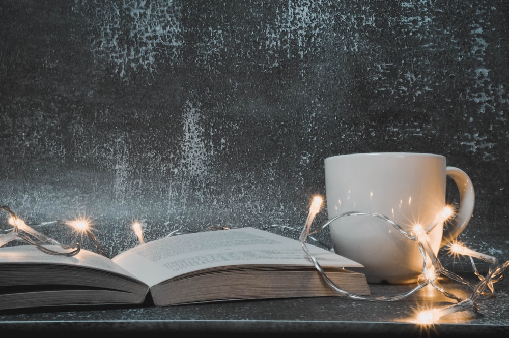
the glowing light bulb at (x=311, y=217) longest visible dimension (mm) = 35
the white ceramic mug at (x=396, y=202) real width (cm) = 10
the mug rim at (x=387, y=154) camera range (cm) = 42
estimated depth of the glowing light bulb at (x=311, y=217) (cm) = 44
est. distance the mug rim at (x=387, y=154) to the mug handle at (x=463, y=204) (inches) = 3
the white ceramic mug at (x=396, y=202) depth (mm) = 426
